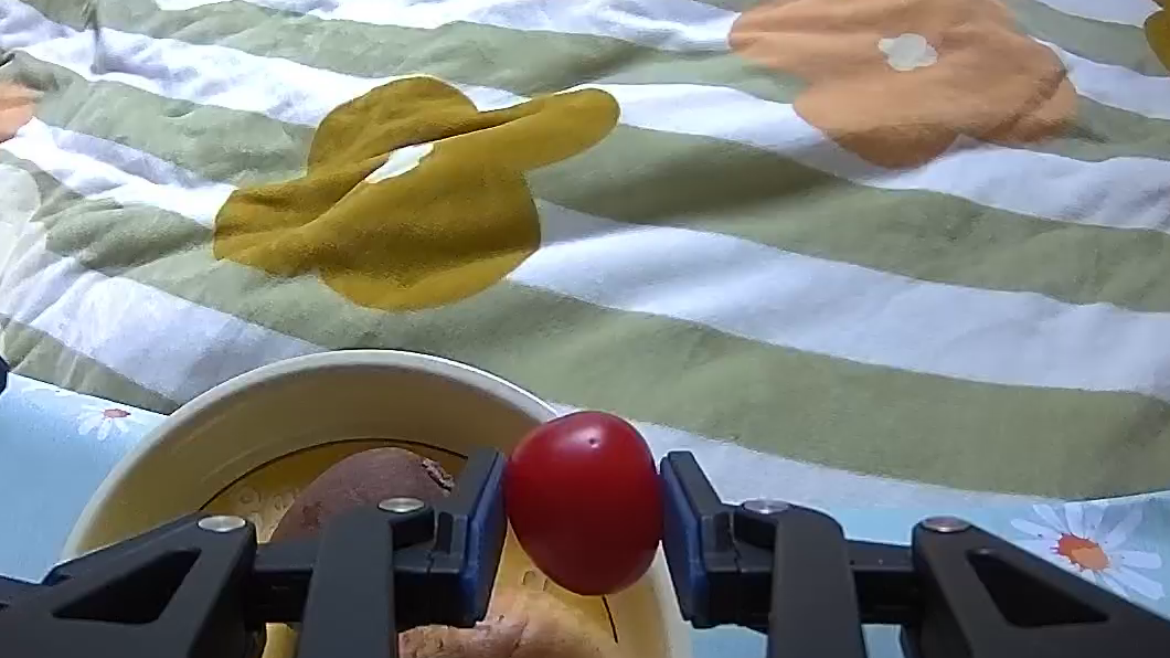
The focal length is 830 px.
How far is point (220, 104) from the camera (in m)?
0.695
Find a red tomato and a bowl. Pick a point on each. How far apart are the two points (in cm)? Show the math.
Red tomato: at (585, 516), depth ≈ 12.9 cm
Bowl: at (390, 386), depth ≈ 25.4 cm
Gap across the image ≈ 6.0 cm
Depth gap = 25.4 - 12.9 = 12.5 cm
Total distance = √(gap across the image² + depth gap²) = √(6.0² + 12.5²) = 13.9 cm
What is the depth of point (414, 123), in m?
0.631
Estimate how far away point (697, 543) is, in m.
0.103
